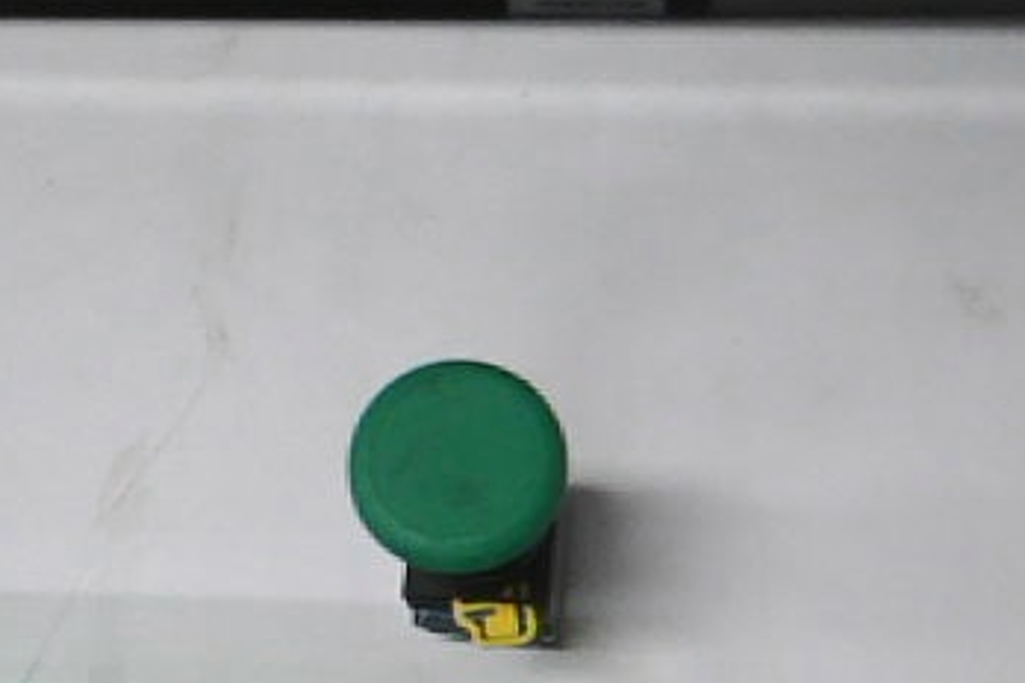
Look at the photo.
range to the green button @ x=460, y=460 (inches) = 9.8
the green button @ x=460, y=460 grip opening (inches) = 1.5
